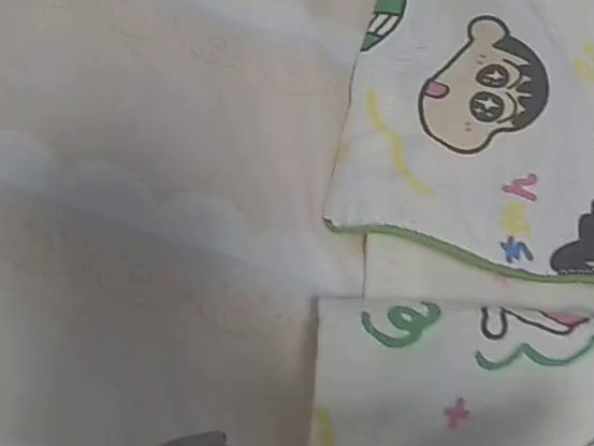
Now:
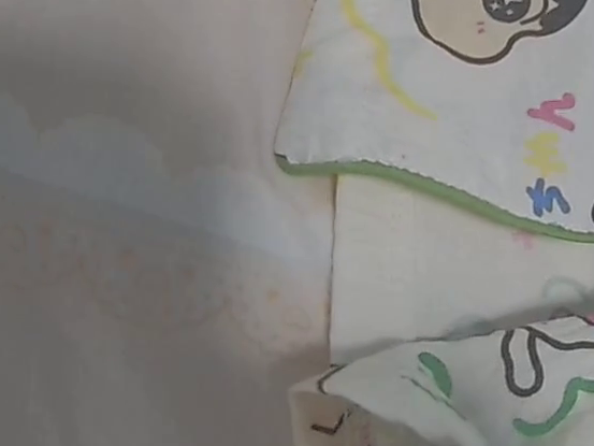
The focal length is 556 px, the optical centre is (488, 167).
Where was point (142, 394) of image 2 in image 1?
[232, 383]
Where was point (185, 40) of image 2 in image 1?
[258, 137]
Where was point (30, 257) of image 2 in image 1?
[155, 288]
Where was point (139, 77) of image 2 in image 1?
[227, 164]
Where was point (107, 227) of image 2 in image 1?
[209, 268]
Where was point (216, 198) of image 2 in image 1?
[283, 249]
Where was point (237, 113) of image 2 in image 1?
[297, 190]
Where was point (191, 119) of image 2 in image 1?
[265, 194]
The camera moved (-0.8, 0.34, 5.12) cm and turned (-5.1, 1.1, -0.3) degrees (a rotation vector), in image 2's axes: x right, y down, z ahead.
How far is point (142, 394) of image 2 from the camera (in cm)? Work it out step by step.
In image 1: (232, 383)
Lens distortion: too large to triangulate
Estimated depth ≈ 8.8 cm
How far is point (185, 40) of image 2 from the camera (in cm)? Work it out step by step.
In image 1: (258, 137)
Lens distortion: too large to triangulate
Estimated depth ≈ 11.0 cm
